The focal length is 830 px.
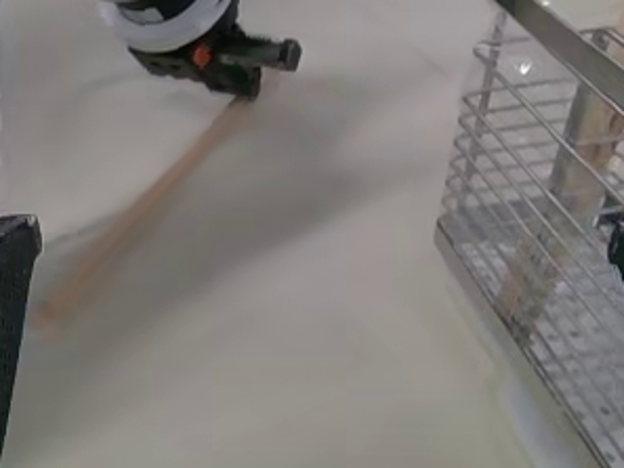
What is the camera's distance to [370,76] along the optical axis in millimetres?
505

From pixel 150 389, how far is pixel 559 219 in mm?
161

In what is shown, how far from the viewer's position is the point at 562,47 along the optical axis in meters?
0.261

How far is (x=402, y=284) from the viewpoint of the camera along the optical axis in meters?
0.371

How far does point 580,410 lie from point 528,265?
5.5cm

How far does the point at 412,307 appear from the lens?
0.361 m

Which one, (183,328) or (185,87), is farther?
(185,87)

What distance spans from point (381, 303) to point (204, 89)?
0.186m

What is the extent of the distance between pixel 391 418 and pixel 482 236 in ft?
0.312

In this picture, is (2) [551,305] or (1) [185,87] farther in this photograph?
(1) [185,87]

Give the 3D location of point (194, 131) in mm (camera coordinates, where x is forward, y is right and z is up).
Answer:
(445, -64, 56)

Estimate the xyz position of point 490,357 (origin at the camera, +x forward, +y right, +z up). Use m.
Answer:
(0.343, 0.069, -0.049)

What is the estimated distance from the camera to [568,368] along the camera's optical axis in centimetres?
32.0

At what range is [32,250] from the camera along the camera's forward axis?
9.8 cm

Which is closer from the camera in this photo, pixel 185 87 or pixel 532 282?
pixel 532 282

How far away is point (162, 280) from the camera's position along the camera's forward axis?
35.8 cm

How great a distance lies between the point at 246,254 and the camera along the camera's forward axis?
0.375m

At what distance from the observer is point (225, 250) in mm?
376

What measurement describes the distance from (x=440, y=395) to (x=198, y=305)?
4.07 inches

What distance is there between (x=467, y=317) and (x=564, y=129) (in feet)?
0.339

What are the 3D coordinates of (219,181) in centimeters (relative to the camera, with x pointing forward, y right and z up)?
(41.3, -4.7, 2.6)
